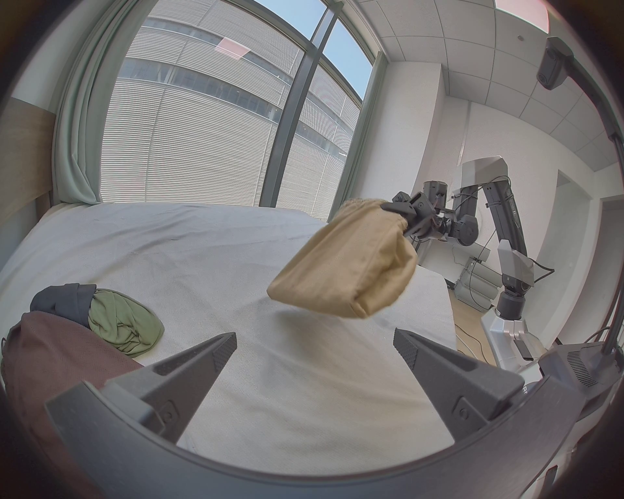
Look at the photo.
Question: Compute the depth of point (339,165) in camera coordinates.
Answer: 200 cm

Question: Compute the depth of point (460,279) in camera coordinates.
Answer: 194 cm

Question: Compute the depth of point (244,117) in camera coordinates.
Answer: 105 cm

Question: Compute the depth of point (386,176) in camera coordinates.
Answer: 185 cm

Question: Compute the depth of point (434,129) in camera coordinates.
Answer: 160 cm

Question: Compute the depth of point (305,358) in camera coordinates.
Answer: 26 cm

Question: Compute the depth of point (235,117) in camera coordinates.
Answer: 100 cm

Question: I need the actual distance from point (386,176) to point (235,117), not the on-screen one.
Answer: 172 cm

